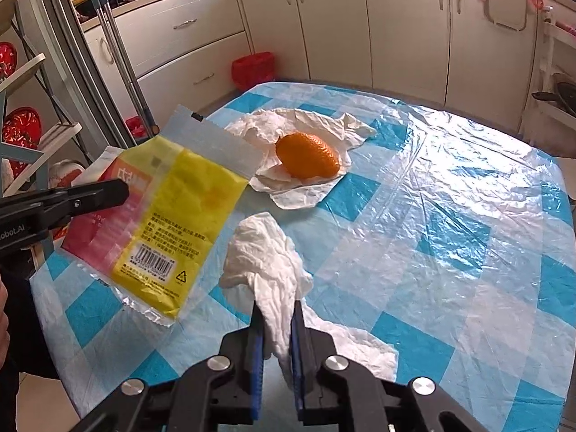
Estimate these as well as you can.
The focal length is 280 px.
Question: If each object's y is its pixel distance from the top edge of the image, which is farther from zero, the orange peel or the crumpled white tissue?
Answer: the crumpled white tissue

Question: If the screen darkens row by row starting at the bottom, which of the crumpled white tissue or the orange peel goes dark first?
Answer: the crumpled white tissue

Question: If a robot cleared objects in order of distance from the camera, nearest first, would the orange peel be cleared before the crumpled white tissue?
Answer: no

